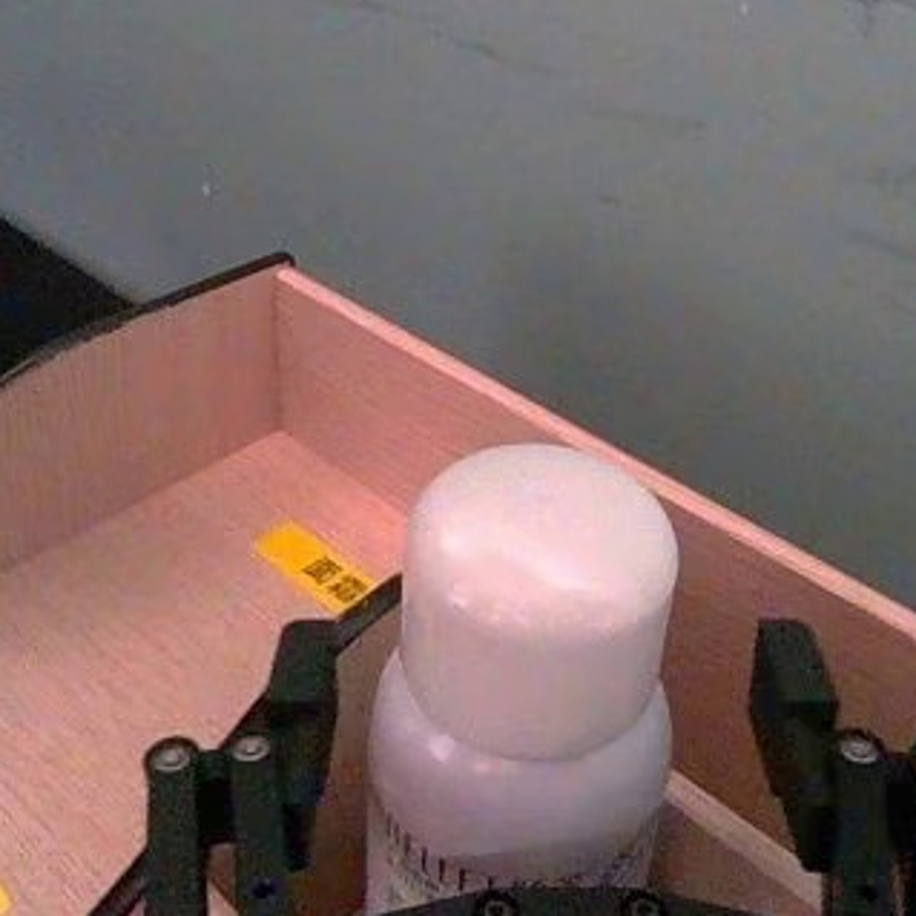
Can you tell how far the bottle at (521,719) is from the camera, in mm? 140
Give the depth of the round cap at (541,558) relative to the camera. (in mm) 137
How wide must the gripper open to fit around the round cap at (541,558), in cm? 3.4
